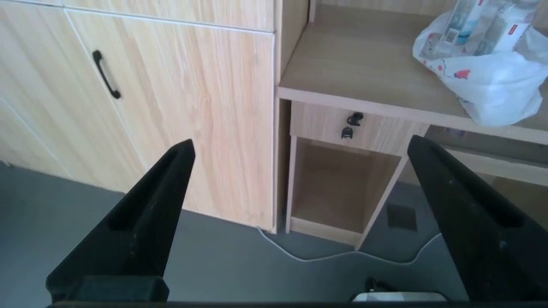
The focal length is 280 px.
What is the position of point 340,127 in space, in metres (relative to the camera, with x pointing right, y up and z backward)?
(0.142, 0.065, -0.586)

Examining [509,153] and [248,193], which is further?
[248,193]

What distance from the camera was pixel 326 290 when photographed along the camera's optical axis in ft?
2.95

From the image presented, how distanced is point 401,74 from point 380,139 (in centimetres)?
13.9

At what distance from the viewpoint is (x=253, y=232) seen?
100.7cm

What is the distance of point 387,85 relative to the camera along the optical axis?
0.55 metres

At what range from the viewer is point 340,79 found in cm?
56.2

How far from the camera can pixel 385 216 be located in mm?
1048

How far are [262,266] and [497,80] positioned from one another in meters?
0.79

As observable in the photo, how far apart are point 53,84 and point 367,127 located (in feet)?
2.43

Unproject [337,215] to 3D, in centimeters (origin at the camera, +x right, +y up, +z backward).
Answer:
(22.0, -18.6, -94.0)

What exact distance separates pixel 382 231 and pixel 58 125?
3.556 feet

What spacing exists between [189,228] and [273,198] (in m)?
0.38

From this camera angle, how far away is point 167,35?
516 millimetres

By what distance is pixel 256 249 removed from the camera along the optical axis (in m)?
0.97

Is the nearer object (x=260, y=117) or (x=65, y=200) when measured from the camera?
(x=260, y=117)

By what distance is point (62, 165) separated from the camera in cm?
97.7

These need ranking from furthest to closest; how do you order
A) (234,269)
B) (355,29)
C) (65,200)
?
1. (65,200)
2. (234,269)
3. (355,29)

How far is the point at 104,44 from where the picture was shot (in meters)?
0.56

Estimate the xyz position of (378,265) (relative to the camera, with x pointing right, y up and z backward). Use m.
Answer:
(0.357, -0.357, -0.945)

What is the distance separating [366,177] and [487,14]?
0.60m

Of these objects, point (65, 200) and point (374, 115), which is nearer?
point (374, 115)

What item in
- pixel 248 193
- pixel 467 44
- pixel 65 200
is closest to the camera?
pixel 467 44
